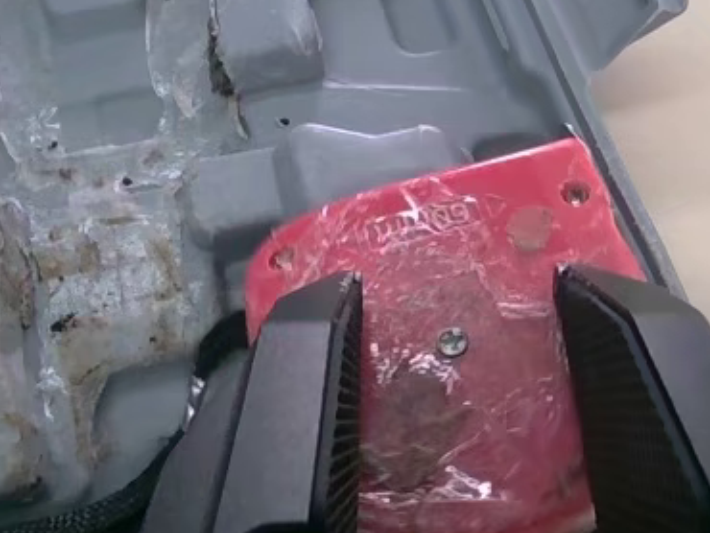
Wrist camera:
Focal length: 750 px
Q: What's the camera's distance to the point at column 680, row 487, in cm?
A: Looks like 6.3 cm.
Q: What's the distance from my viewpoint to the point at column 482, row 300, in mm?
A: 102 mm.
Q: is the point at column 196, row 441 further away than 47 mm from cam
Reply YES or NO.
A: YES.
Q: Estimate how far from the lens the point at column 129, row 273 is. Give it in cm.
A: Close to 13.4 cm.
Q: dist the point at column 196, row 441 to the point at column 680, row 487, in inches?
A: The distance is about 1.6 in.
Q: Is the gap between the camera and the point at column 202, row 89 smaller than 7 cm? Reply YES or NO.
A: NO.
